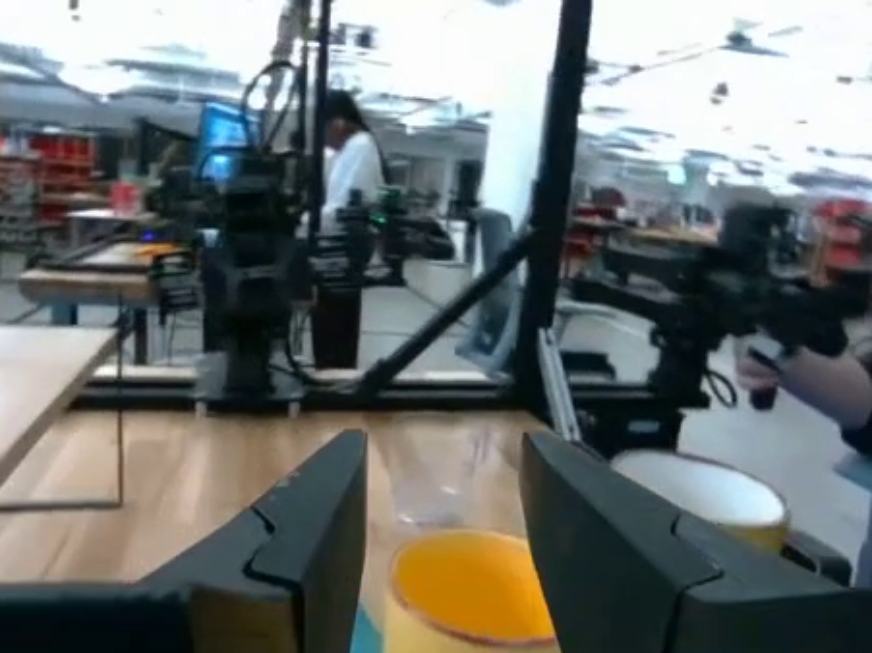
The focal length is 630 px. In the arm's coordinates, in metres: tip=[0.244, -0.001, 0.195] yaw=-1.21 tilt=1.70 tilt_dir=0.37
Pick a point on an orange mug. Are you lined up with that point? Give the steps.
Orange mug: at (455, 650)
Where the gripper would land if it went straight down: below the image
Gap right in the image: about 0.020 m
Gap up in the image: about 0.108 m
Image right, in the arm's axes = (cos(yaw), sin(yaw)) = (cos(-1.21), sin(-1.21)) = (0.353, -0.936)
Image up, in the arm's axes = (-sin(yaw), cos(yaw)) = (0.936, 0.353)
Move = gap right * image right + gap up * image up = 0.020 * (0.353, -0.936) + 0.108 * (0.936, 0.353) = (0.108, 0.019) m
Goal = tip + move = (0.244, -0.001) + (0.108, 0.019) = (0.352, 0.018) m
Length of the move = sqrt(0.108^2 + 0.019^2) = 0.110 m
Lined up (within 0.02 m)? 0.110 >= 0.02, so no
